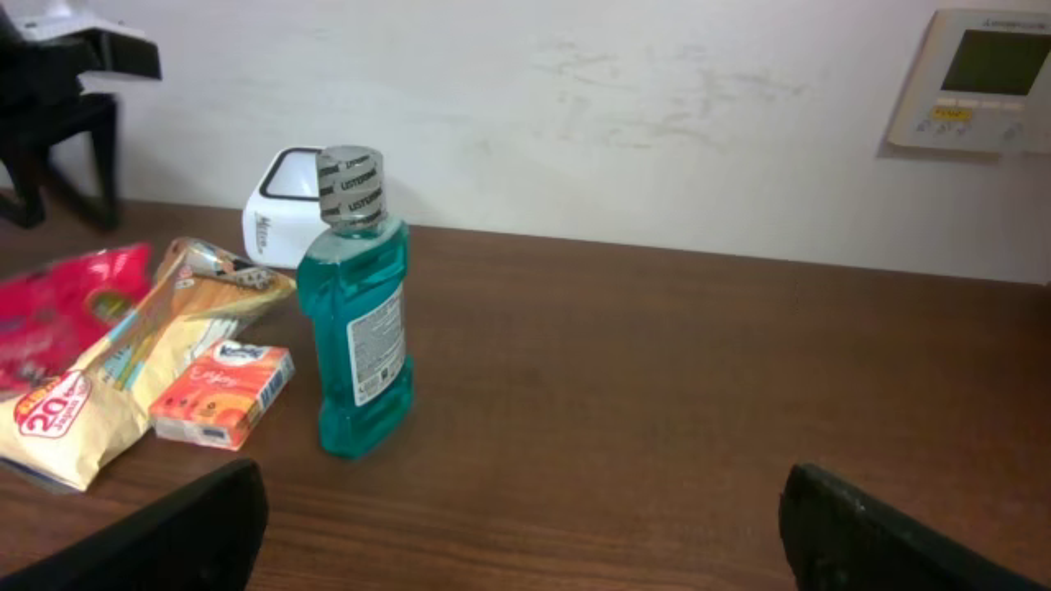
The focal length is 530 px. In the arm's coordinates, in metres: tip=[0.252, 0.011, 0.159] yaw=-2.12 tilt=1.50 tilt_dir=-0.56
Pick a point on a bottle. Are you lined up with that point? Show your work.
Bottle: pixel (355, 261)
Going straight down, the gripper lands: below the image
Gap right in the image ≈ -0.080 m
Gap up in the image ≈ 0.171 m
Image right, in the arm's axes = (cos(yaw), sin(yaw)) = (cos(-2.12), sin(-2.12)) = (-0.522, -0.853)
Image up, in the arm's axes = (-sin(yaw), cos(yaw)) = (0.853, -0.522)
Move = gap right × image right + gap up × image up = -0.080 × (-0.522, -0.853) + 0.171 × (0.853, -0.522) = (0.188, -0.021) m
Goal = tip + move = (0.252, 0.011) + (0.188, -0.021) = (0.440, -0.010) m
Distance to move = √(0.188² + (-0.021)²) = 0.189 m
Lined up (within 0.02 m)? 0.189 ≥ 0.02, so no
